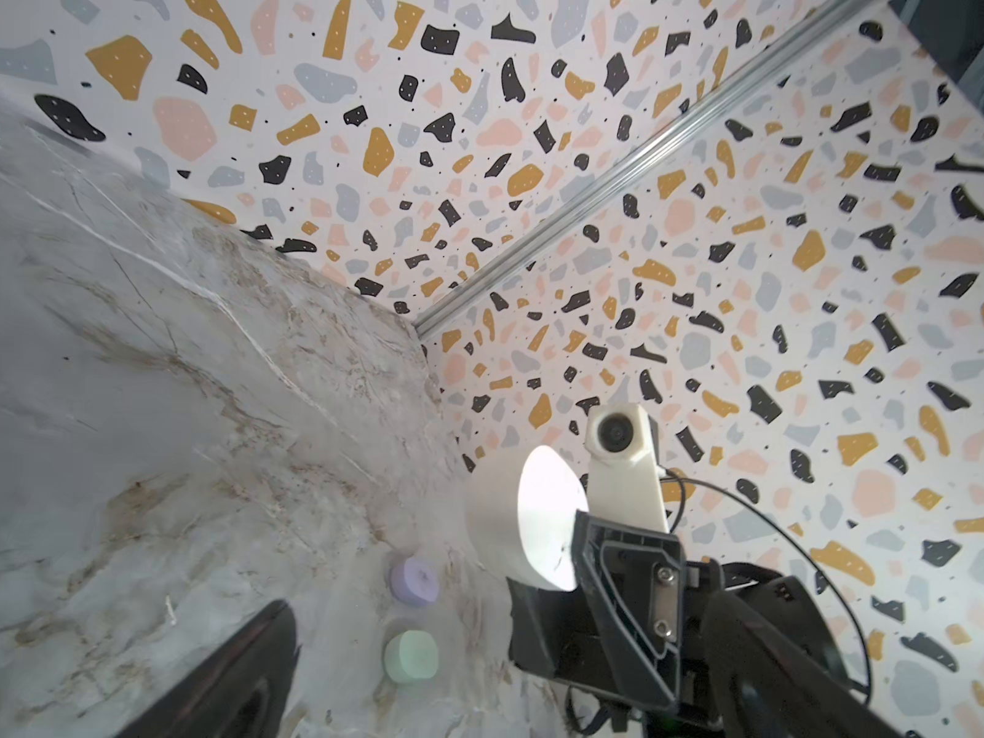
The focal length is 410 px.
<question>What move do the gripper fingers need, in their own frame, to reach the green case @ column 412, row 656? Give it in m.</question>
<answer>left 0.079 m, down 0.305 m, forward 0.188 m</answer>
<question>how far ahead of the gripper tips is the lavender case @ column 415, row 579 along its axis
Give it in m.</question>
<answer>about 0.258 m</answer>
<question>After going 0.02 m forward, am I still short of the white case @ column 510, row 518? (Y/N)</question>
<answer>Y</answer>
<question>How much lateral travel brings the tool tip in line with the white case @ column 510, row 518? Give it in m.</question>
<answer>right 0.005 m</answer>
<question>Horizontal alignment with the lavender case @ column 415, row 579 requires moving which way, left or right?</question>
<answer>left</answer>
